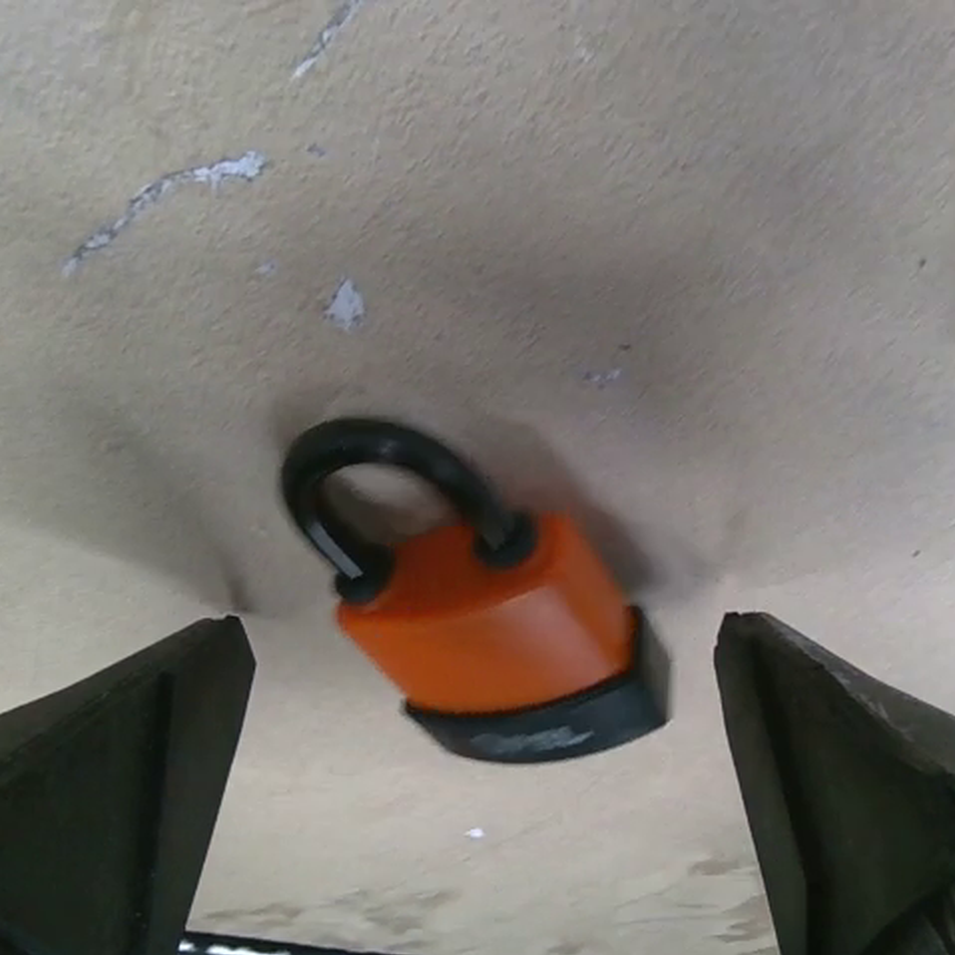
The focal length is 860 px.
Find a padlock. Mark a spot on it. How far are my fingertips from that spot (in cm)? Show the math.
Where the fingertips would meet: at (486, 632), depth ≈ 14.8 cm
Padlock: at (485, 613), depth ≈ 13.0 cm
Forward = object depth - fingertip depth = 13.0 - 14.8 = -1.8 cm
Right of the fingertips ≈ 0.1 cm
Down from the fingertips ≈ -0.6 cm
Straight-line distance = sqrt(forward^2 + right^2 + down^2) = sqrt((-1.8)^2 + 0.1^2 + (-0.6)^2) = 1.9 cm
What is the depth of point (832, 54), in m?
0.094
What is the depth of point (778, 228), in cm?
10.9
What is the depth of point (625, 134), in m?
0.099
